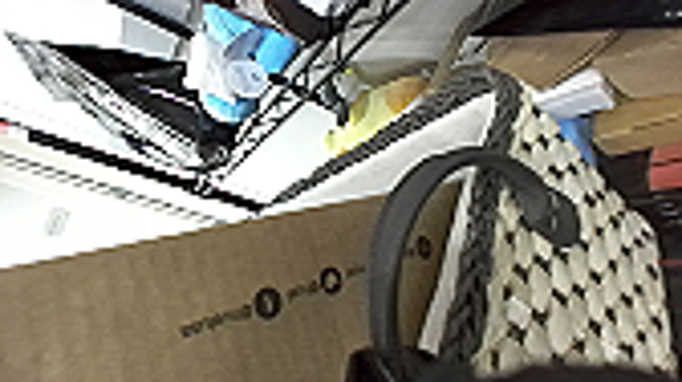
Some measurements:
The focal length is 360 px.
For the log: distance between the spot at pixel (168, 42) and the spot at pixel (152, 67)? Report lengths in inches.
Just about 14.1in.
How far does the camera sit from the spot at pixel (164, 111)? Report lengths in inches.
About 18.6in.
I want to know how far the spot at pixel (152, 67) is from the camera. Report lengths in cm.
The camera is 46.5cm from the spot at pixel (152, 67).
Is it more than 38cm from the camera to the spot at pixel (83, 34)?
Yes.
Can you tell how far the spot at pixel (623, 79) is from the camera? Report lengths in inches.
Somewhere near 15.0in.
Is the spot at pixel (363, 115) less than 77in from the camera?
Yes.
